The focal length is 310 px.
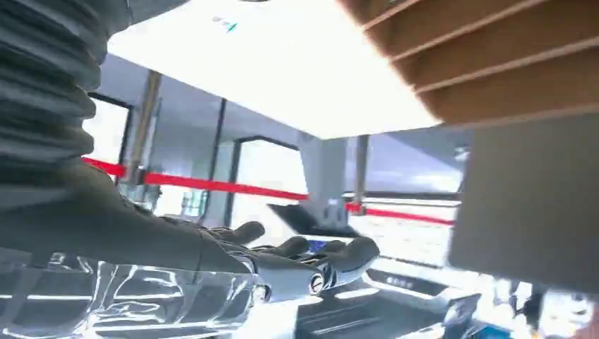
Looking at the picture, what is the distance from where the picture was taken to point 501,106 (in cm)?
16.3

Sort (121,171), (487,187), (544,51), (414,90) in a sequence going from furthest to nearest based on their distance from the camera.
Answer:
(121,171), (487,187), (414,90), (544,51)

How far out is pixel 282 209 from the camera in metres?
1.562

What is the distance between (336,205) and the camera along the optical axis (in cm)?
160.3

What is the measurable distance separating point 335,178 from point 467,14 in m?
1.517

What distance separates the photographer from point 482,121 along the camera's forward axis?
17.1 centimetres

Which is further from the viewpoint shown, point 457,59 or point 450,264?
point 450,264

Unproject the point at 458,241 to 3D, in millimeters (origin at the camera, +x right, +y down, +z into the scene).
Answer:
(132, 59, 254)

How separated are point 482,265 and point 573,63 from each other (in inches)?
5.94

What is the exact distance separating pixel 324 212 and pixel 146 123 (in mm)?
934

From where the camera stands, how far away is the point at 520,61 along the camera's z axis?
0.459ft

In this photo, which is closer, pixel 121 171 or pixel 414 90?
pixel 414 90

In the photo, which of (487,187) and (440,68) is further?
(487,187)

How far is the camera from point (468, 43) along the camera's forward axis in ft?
0.522

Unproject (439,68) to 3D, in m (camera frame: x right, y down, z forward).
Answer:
(0.078, -0.058, 0.171)

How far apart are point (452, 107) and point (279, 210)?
54.71 inches

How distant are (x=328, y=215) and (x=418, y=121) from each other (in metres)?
0.992

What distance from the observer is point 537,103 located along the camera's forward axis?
0.150m

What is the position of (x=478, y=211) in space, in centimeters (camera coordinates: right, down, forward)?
(14.9, 3.3, 25.3)

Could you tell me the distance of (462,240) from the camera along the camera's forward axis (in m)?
0.251

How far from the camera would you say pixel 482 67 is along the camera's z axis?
0.152 meters

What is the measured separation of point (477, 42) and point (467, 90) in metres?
0.030

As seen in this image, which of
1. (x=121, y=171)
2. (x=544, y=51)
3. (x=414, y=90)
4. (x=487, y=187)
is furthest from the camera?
(x=121, y=171)
